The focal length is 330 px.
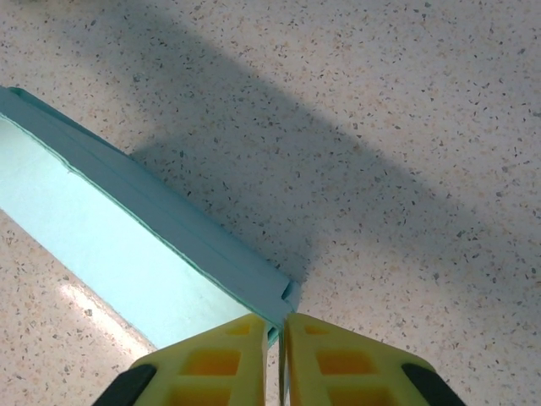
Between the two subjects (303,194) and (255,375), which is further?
(303,194)

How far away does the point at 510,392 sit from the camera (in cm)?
19.5

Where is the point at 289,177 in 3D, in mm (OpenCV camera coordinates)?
(12, -20, 228)

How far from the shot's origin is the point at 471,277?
0.21m

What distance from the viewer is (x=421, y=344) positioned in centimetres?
20.3

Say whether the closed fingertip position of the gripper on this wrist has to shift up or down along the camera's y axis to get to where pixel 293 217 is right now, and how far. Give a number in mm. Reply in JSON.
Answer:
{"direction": "up", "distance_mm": 27}

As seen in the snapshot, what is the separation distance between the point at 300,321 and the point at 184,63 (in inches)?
8.95

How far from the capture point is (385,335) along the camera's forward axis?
0.677 feet

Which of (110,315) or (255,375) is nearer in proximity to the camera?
(255,375)

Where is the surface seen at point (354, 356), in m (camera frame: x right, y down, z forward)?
(0.018, 0.032, 0.071)

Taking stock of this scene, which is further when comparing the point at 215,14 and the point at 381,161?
the point at 215,14

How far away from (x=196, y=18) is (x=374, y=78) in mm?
144

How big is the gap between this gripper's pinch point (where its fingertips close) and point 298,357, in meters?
0.03

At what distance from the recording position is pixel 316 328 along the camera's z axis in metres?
0.08

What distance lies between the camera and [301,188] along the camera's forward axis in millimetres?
226

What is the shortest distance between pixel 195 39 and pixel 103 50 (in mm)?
74

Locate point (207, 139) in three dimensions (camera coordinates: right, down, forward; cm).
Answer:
(-4.6, -4.8, 23.7)

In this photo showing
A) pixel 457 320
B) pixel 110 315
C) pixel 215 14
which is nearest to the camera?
pixel 457 320

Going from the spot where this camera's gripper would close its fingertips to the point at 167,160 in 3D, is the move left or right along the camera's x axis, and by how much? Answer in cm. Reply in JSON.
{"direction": "left", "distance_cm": 7.6}

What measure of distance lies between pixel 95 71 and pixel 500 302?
0.33m

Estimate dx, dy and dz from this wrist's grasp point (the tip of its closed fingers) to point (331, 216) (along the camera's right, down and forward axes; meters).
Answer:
(0.039, -0.028, 0.128)

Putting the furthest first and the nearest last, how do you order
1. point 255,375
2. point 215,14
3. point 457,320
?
point 215,14
point 457,320
point 255,375

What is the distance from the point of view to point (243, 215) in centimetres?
22.7

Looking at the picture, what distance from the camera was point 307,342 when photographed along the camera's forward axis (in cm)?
7.2

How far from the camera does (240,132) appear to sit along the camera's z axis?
236 mm

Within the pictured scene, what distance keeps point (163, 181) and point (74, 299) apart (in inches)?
4.04

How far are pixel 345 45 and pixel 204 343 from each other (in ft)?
0.76
